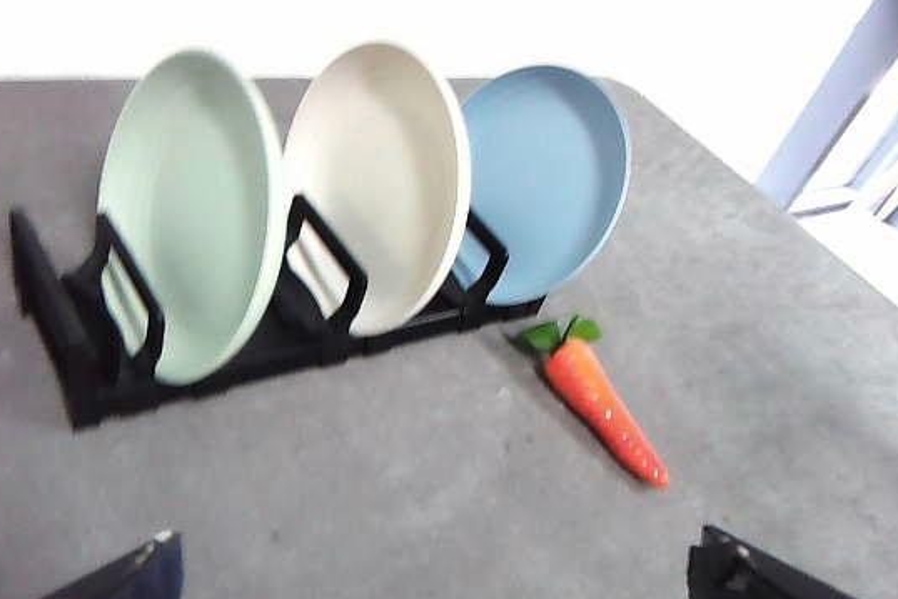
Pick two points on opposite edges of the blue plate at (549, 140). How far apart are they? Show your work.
Actual size ≈ 18.6 cm
Opposite edges: (540, 68), (559, 284)
Size in the image = √((559 - 540)² + (284 - 68)²) = 217 px
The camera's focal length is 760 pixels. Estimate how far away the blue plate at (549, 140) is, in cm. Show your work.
Distance = focal length · actual size / size in the image = 760 · 18.6 / 217 = 65.1 cm
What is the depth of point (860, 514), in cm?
64.1
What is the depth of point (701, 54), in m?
1.278
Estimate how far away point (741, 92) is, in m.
1.449
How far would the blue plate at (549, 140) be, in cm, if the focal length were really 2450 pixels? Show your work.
Distance = focal length · actual size / size in the image = 2450 · 18.6 / 217 = 210.0 cm
